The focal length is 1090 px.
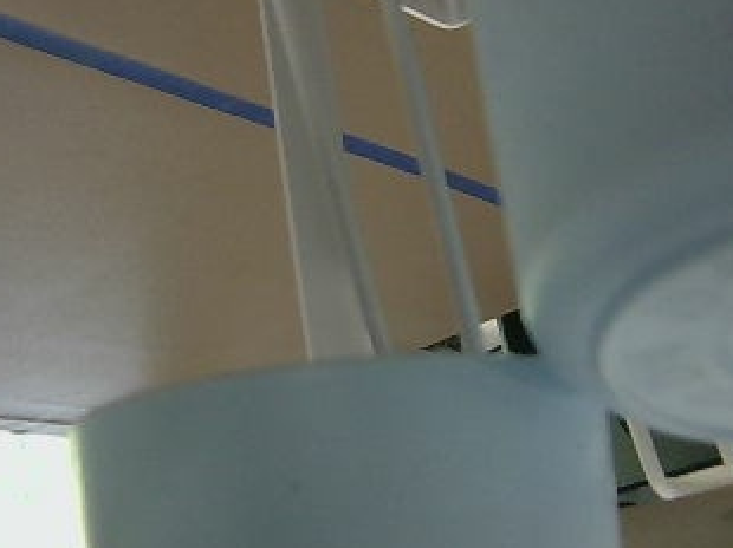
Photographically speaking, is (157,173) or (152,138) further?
(157,173)

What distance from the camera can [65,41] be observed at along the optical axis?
31.1cm

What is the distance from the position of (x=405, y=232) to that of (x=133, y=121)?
157 millimetres

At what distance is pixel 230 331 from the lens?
570 millimetres

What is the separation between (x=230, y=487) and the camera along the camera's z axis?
0.372ft

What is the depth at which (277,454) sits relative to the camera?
113 mm

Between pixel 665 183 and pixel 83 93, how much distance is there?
275 millimetres

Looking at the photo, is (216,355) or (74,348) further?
(216,355)

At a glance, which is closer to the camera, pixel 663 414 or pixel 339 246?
pixel 663 414

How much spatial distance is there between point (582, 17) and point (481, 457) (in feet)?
0.154

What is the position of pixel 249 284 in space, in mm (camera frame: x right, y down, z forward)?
(-55, 5, 513)

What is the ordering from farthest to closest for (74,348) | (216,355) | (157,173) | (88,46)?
(216,355), (74,348), (157,173), (88,46)

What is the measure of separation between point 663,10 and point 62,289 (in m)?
0.428

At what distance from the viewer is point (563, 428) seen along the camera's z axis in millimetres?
127

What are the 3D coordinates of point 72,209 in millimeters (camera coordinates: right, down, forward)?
(-113, -25, 413)

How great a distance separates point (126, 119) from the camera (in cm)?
35.7

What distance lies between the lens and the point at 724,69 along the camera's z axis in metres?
0.089

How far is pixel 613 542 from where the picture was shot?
0.135m

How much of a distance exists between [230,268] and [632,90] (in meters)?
0.407

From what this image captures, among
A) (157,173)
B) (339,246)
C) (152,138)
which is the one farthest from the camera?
(157,173)

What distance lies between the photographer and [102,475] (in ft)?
0.413

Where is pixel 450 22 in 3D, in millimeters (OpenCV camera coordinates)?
(23, -71, 311)
